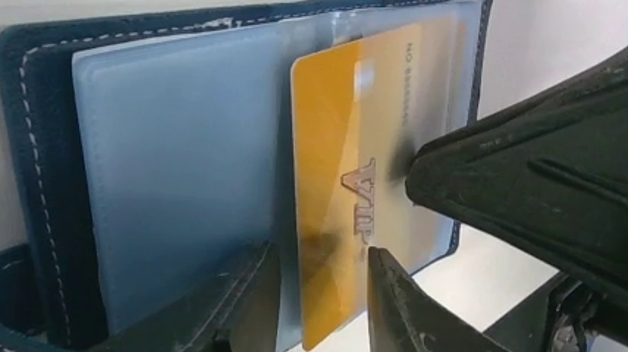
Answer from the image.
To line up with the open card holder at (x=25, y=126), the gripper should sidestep left.
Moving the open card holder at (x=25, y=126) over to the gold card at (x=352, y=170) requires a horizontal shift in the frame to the right.
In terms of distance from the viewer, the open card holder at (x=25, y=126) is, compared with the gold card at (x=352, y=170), closer.
